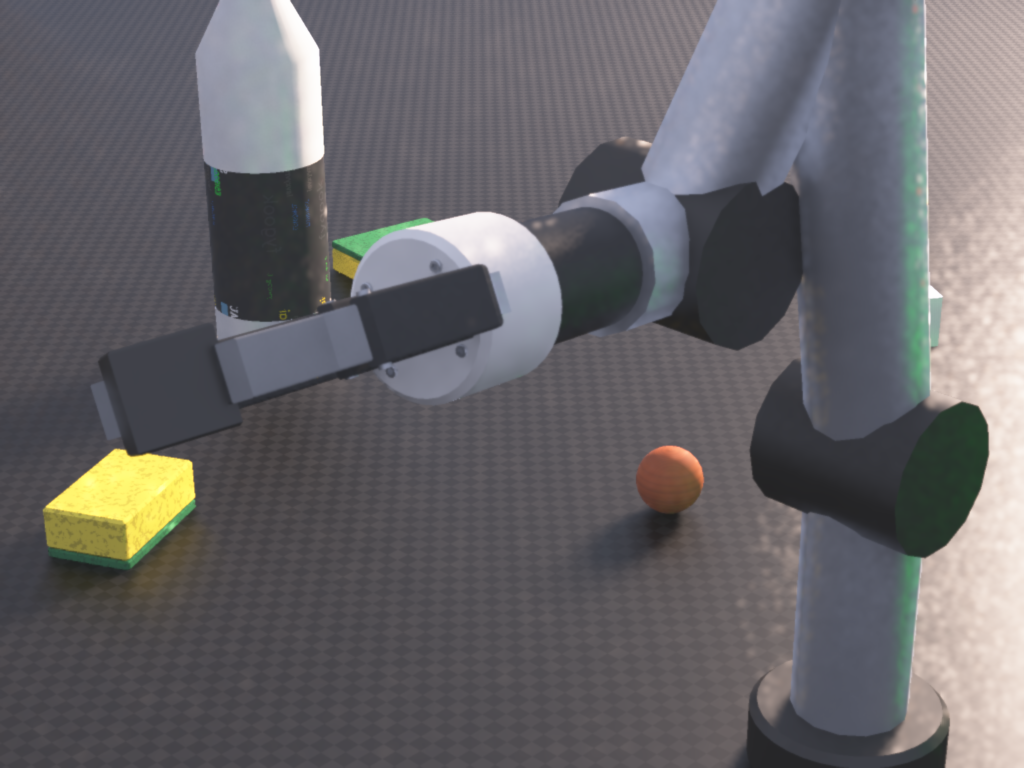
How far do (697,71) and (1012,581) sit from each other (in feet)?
1.569

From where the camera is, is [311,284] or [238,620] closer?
[238,620]

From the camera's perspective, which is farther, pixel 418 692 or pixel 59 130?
pixel 59 130

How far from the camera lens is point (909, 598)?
89.3cm

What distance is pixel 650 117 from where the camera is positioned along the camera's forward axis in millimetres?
2011

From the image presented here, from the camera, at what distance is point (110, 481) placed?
1.169 m

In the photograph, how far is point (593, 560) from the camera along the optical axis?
1143 mm

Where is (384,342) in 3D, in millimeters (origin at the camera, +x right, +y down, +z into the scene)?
(-40, -13, 583)

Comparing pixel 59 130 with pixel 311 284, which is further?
pixel 59 130

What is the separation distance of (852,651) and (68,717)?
0.413 metres

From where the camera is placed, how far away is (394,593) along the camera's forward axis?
1109 millimetres

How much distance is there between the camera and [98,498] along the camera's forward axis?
45.22 inches

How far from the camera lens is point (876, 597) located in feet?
2.894

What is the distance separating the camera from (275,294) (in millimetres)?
1382

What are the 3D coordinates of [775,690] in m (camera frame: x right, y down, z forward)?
(0.134, 0.156, 0.951)

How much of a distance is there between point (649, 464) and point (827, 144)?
434 millimetres

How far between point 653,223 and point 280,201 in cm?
64.1
